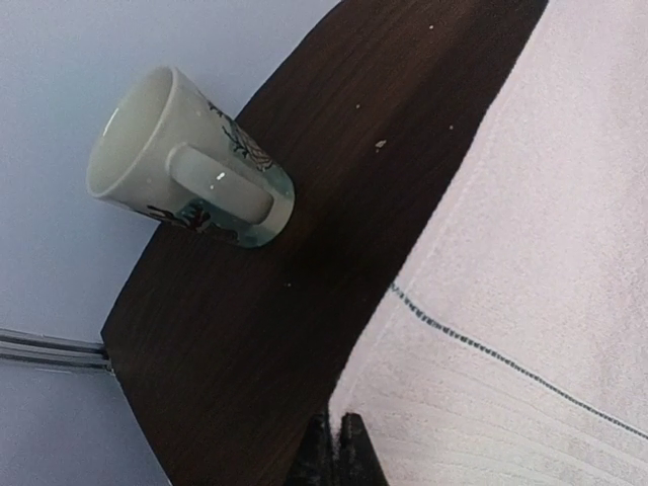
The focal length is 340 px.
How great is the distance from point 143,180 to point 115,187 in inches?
0.63

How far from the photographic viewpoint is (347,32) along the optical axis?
303 millimetres

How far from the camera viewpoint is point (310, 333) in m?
0.23

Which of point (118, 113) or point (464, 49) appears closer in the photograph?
point (118, 113)

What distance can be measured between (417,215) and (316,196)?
82mm

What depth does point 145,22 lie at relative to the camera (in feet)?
0.71

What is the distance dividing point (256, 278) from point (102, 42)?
0.25m

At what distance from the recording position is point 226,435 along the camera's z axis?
0.793 ft

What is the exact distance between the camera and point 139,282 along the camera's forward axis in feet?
1.12

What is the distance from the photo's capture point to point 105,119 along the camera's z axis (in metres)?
0.25

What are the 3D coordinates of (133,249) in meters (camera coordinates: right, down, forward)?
(-0.228, -0.005, 0.344)

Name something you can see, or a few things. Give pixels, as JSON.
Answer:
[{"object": "pink towel", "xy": [527, 263]}]

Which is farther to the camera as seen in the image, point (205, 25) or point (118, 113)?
point (205, 25)

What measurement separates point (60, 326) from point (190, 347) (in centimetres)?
20.9

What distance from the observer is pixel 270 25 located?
0.976 ft

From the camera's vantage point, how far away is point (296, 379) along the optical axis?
0.23 metres

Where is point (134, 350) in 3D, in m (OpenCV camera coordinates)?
(-0.217, 0.106, 0.319)

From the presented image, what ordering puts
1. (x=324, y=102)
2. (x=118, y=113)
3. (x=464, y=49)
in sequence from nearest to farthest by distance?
(x=118, y=113)
(x=464, y=49)
(x=324, y=102)
